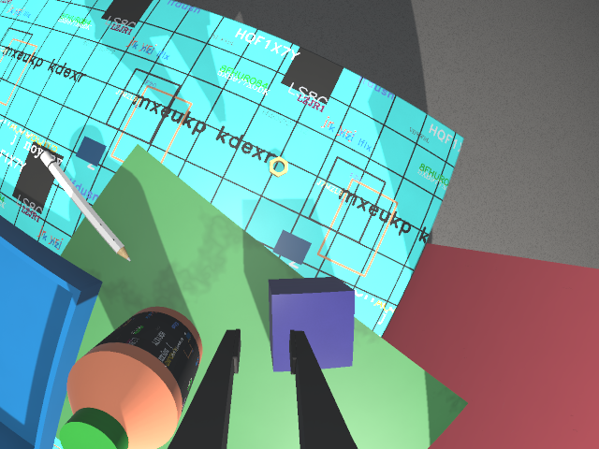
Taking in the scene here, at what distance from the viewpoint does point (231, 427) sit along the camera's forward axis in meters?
0.243

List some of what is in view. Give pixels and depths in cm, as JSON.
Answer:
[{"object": "nut", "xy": [281, 161], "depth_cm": 23.9}, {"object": "bottle", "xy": [133, 383], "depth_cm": 13.4}, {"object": "pencil", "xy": [84, 206], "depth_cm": 21.7}, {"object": "cube", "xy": [313, 315], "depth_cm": 19.8}]

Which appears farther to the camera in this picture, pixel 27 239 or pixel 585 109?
pixel 585 109

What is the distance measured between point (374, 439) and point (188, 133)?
1.003 ft

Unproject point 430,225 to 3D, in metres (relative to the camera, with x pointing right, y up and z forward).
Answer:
(0.107, -0.001, 0.262)

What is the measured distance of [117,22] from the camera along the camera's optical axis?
0.224 meters

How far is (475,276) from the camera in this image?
677 millimetres

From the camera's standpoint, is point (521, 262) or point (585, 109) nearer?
point (521, 262)

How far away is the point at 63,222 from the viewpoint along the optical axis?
223 millimetres

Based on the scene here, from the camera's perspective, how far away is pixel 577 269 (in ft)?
1.356

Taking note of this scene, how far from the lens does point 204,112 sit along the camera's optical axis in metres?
0.237

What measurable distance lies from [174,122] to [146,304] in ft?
0.462

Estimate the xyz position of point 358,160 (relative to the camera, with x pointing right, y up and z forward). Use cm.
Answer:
(4.6, 4.9, 25.3)

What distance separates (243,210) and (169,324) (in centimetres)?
9.6

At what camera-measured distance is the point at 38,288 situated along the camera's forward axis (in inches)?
8.54

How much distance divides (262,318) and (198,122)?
155mm

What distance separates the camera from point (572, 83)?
41.67 inches
